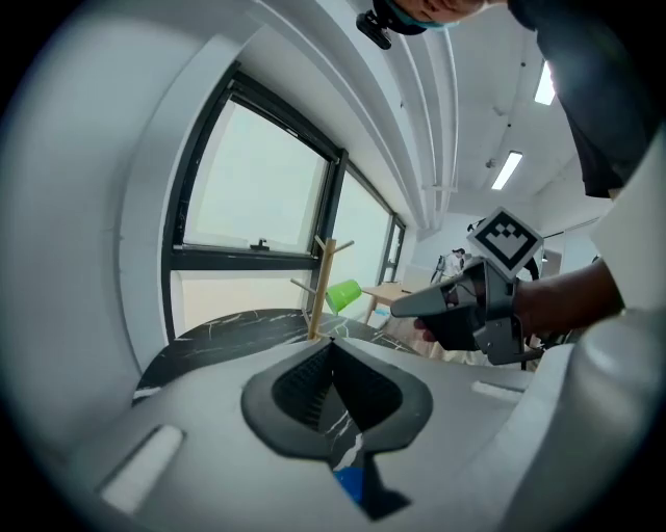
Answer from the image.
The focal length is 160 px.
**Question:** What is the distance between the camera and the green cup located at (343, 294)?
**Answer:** 34.5 centimeters

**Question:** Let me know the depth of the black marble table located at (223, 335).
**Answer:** 39.6 centimeters

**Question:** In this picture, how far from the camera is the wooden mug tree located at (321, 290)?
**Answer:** 32.9 centimeters

